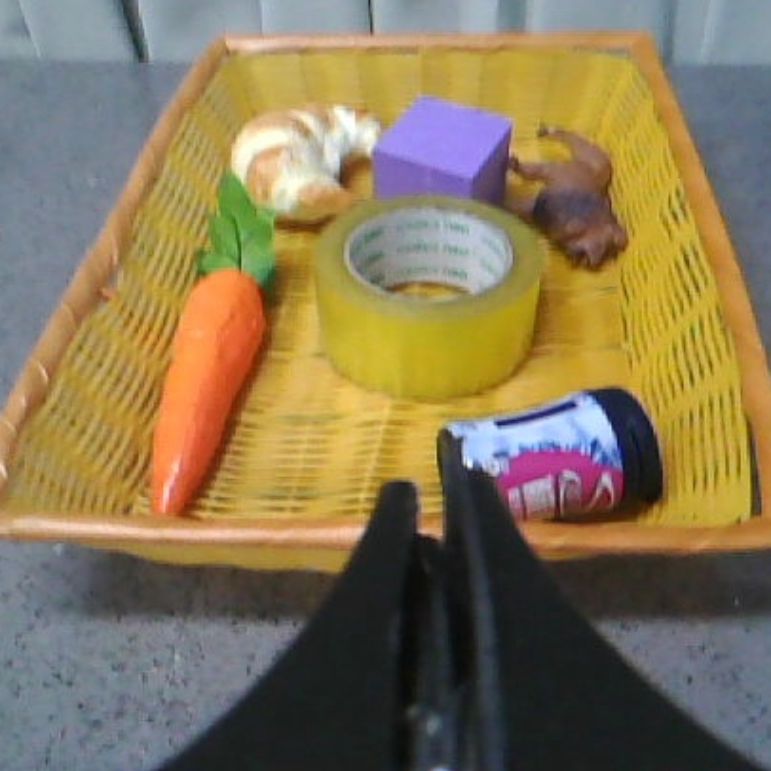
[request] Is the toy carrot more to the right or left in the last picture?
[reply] left
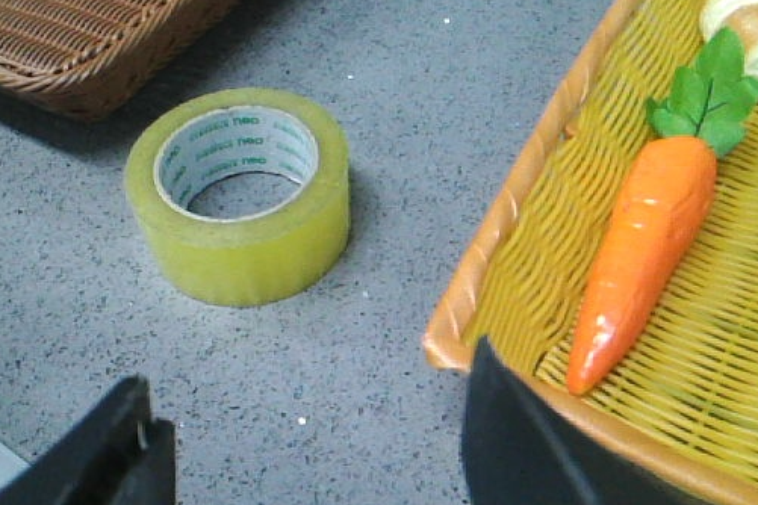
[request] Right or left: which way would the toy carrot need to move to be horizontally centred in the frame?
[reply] left
